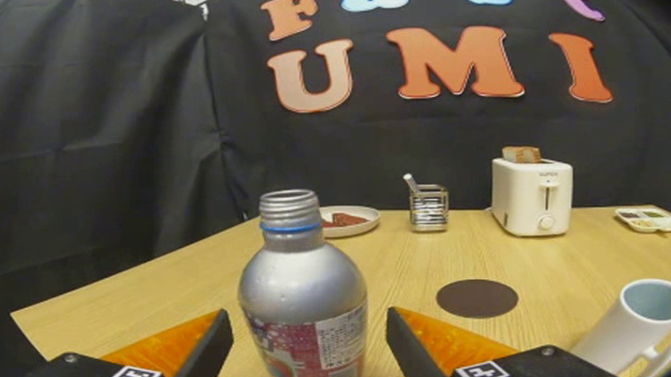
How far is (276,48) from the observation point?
45.48 inches

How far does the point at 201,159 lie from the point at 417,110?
0.87 meters

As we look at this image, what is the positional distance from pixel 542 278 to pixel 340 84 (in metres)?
0.96

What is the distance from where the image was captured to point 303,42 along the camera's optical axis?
43.34 inches

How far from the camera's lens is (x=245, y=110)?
1255 millimetres

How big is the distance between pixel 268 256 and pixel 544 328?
30.8 cm

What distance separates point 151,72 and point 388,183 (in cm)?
109.6

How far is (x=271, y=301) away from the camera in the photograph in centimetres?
14.9

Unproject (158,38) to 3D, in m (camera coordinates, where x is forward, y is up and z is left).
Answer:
(1.064, 0.802, 0.760)

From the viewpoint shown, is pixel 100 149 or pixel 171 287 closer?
pixel 171 287

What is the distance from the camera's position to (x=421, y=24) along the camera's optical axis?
2.933 ft

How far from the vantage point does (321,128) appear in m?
1.14

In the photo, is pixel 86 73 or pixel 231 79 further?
pixel 231 79

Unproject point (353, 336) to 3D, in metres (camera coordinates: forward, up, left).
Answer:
(0.165, -0.101, -0.013)

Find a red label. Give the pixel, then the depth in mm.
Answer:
(315, 364), 157 mm

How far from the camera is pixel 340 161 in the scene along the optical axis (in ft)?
3.69

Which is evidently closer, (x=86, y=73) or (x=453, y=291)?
(x=453, y=291)

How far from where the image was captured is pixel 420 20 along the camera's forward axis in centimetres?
89.2
